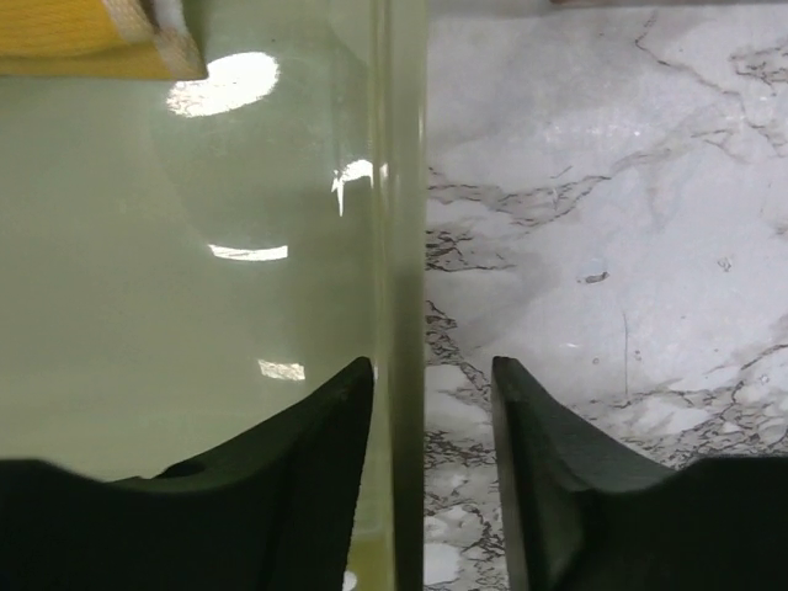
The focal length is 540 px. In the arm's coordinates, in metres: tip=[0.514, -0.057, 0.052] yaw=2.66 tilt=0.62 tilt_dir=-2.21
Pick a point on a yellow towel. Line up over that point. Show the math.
Yellow towel: pixel (24, 37)
Where the gripper would land: (424, 332)
Error right in the image ≈ -0.088 m
Error up in the image ≈ 0.083 m
Image right, in the arm's axes = (cos(yaw), sin(yaw)) = (cos(2.66), sin(2.66)) = (-0.886, 0.463)
Image up, in the arm's axes = (-sin(yaw), cos(yaw)) = (-0.463, -0.886)
Move = error right × image right + error up × image up = -0.088 × (-0.886, 0.463) + 0.083 × (-0.463, -0.886) = (0.040, -0.114) m
New position = tip + move = (0.514, -0.057) + (0.040, -0.114) = (0.554, -0.171) m
Distance to move = √(0.040² + (-0.114)²) = 0.121 m
Lined up already (within 0.02 m)? 0.121 ≥ 0.02, so no
